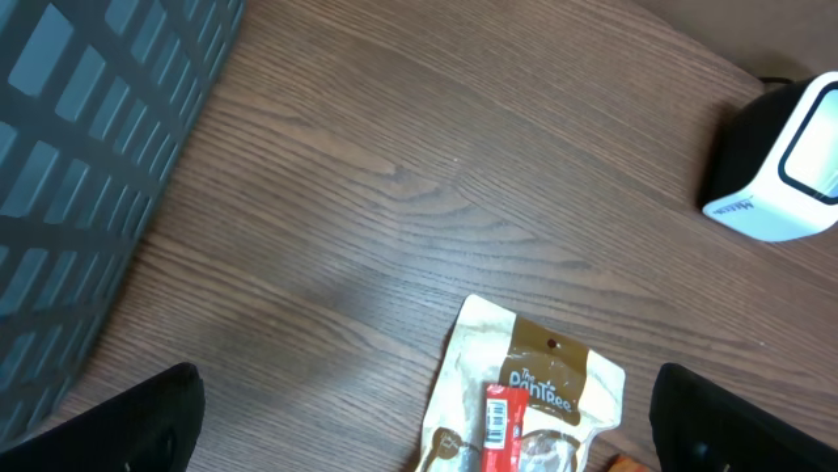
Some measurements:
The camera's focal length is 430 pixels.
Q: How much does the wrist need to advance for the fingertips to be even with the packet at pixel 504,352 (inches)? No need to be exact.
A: 7 inches.
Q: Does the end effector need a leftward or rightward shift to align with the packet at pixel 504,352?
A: Right.
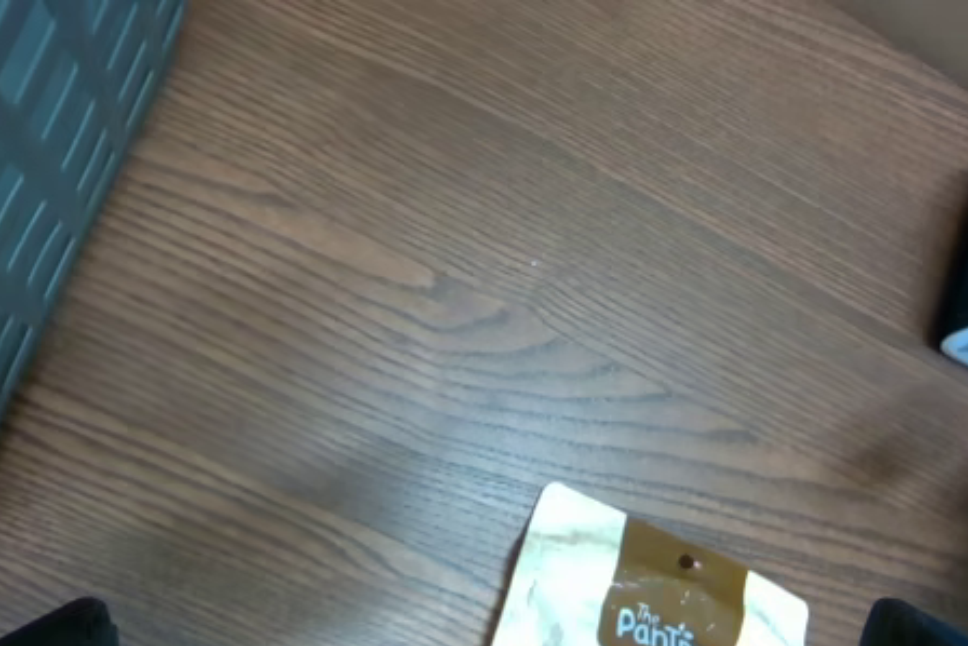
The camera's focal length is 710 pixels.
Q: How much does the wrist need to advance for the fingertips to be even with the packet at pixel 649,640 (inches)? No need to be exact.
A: 7 inches.
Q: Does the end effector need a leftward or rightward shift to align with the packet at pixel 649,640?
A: Right.
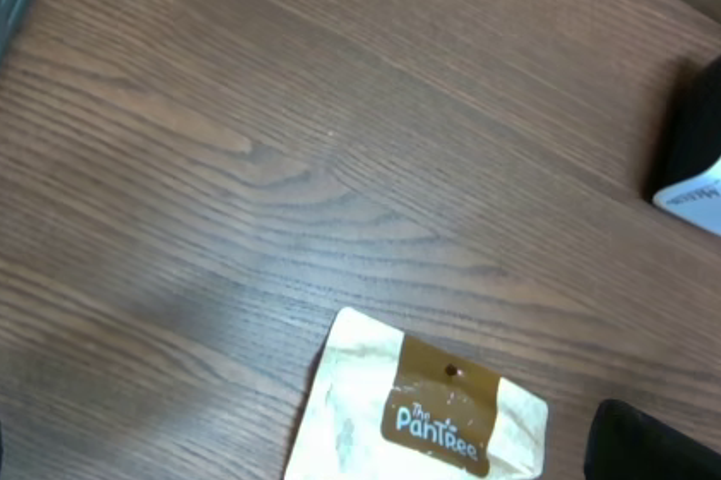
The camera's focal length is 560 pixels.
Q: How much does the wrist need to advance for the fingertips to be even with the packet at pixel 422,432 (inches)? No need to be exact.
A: 6 inches.
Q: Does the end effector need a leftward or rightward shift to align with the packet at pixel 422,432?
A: Right.
